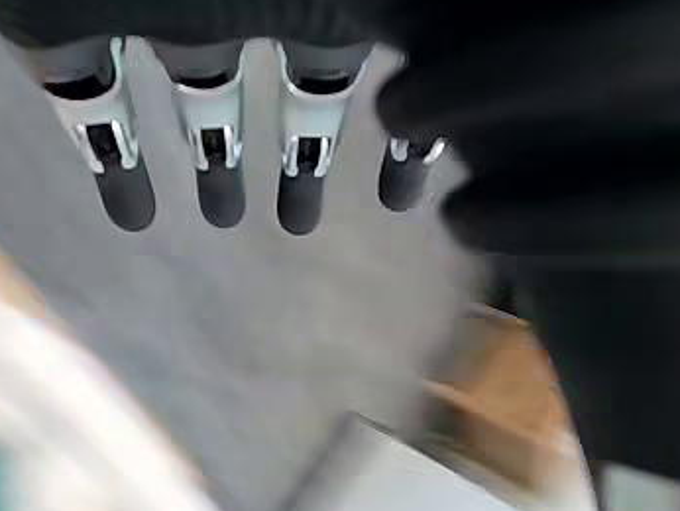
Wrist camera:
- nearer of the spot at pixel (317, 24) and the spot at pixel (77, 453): The spot at pixel (317, 24)
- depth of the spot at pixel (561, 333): 7.7 centimetres
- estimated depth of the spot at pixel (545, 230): 6.6 centimetres
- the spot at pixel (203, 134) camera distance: 15.3 centimetres
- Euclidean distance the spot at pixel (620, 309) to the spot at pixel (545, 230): 1.2 centimetres
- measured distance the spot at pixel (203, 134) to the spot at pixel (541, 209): 10.7 centimetres
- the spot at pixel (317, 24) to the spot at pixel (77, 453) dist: 21.7 centimetres
